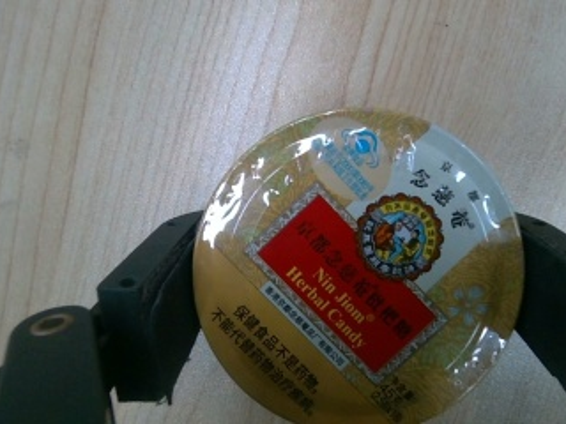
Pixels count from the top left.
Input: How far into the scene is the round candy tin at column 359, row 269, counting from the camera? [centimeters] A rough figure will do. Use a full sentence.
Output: From where the picture was taken, the round candy tin at column 359, row 269 is about 7 centimeters away.
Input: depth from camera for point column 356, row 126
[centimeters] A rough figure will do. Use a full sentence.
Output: The z-distance from the camera to point column 356, row 126 is 7 centimeters.
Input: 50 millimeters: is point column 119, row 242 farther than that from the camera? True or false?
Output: True.
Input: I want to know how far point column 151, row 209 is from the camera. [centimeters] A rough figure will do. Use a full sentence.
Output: The z-distance from the camera to point column 151, row 209 is 10 centimeters.
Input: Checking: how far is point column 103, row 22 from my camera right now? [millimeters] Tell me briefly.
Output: Point column 103, row 22 is at a depth of 101 millimeters.
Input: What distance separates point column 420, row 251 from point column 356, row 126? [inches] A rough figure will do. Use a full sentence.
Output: From point column 420, row 251 to point column 356, row 126 it is 1 inch.
